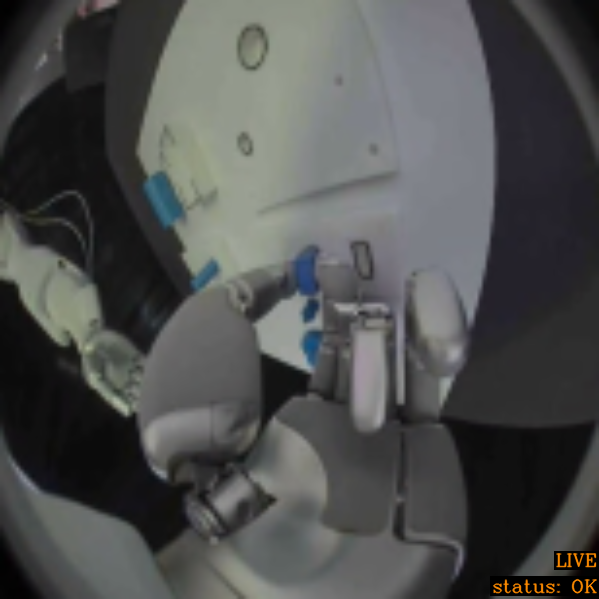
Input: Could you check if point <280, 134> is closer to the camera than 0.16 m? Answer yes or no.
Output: yes
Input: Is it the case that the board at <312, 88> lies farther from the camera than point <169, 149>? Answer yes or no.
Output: no
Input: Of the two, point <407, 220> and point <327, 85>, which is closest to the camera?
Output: point <327, 85>
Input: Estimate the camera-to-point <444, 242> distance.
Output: 0.081 m
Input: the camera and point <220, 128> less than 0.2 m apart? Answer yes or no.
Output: yes
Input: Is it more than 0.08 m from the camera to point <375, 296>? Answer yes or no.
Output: yes
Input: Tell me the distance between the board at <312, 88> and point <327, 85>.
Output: 0.007 m
